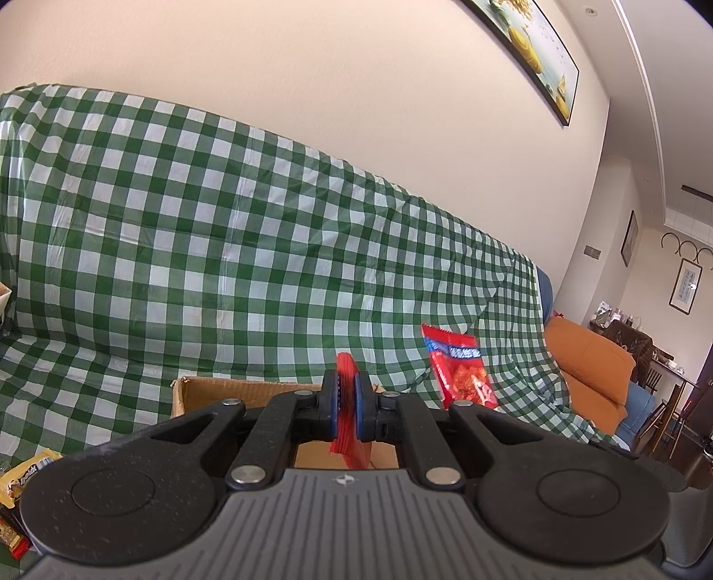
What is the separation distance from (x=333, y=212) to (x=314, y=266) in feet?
0.381

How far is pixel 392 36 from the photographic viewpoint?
70.6 centimetres

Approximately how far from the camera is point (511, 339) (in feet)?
3.571

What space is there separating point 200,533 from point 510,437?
0.077 meters

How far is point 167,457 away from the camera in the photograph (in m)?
0.059

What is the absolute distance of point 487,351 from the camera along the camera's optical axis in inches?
38.53

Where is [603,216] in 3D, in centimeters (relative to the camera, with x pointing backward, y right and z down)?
(-238.0, 242.6, -77.4)

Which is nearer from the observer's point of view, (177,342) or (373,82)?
(177,342)

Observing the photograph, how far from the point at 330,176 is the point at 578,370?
115.2 centimetres

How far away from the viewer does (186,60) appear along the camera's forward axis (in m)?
0.508

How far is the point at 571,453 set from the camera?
5.9 cm

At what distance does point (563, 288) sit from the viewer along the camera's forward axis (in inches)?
105.88

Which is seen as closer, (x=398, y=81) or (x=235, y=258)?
(x=235, y=258)

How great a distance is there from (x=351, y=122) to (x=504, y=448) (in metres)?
0.838

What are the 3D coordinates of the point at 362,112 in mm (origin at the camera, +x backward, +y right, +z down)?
(-759, 39, -476)

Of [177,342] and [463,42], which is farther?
[463,42]

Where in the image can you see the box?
[231, 391]

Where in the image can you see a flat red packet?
(348, 428)

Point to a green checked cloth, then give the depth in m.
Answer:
(223, 250), 0.545 m

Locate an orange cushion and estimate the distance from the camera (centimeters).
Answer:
[588,370], 102.5 centimeters

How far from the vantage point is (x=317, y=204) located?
63.0 cm
